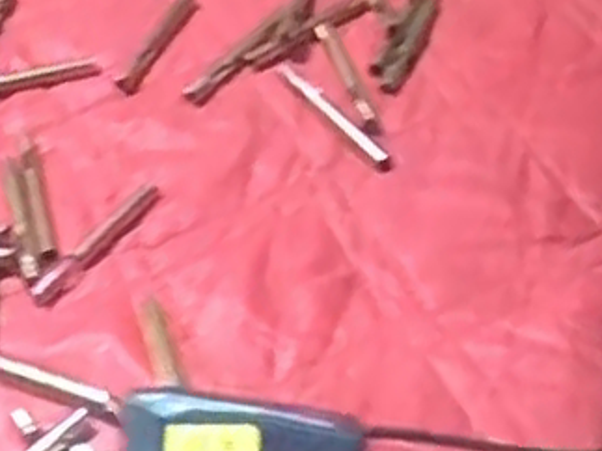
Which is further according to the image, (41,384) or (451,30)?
(451,30)

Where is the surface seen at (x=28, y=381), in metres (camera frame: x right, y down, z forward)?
(-0.119, 0.068, 0.487)

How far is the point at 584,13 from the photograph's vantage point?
0.667 meters

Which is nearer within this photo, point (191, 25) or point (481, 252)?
point (481, 252)

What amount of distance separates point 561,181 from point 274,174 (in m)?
0.146

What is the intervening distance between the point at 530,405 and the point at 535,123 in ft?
0.586

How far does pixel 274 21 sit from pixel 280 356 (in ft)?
0.730

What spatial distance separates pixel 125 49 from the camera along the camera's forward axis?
643 mm

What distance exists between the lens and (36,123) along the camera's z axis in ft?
2.002

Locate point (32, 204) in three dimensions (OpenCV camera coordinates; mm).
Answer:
(-135, -11, 563)

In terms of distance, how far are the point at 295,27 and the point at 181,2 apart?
0.084m

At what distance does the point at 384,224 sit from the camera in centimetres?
55.7

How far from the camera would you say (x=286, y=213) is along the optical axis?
56.3 cm

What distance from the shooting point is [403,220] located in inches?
21.94

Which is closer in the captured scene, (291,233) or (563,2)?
(291,233)

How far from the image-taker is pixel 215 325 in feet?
1.676

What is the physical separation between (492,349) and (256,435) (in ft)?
0.669

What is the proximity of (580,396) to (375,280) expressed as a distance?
11.1cm

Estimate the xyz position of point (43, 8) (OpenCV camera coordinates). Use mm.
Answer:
(-153, -129, 671)

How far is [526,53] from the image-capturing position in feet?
2.089

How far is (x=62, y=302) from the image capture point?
522 millimetres

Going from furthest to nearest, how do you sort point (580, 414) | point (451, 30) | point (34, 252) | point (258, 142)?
point (451, 30)
point (258, 142)
point (34, 252)
point (580, 414)

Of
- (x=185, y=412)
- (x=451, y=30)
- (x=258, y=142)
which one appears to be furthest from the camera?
(x=451, y=30)
